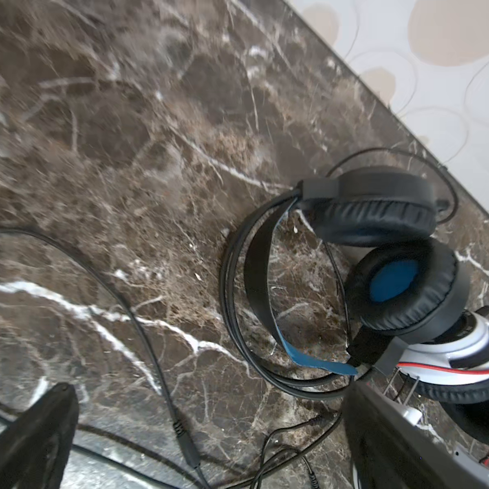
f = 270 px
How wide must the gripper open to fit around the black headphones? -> 7.8 inches.
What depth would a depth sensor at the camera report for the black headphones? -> 9.0 inches.
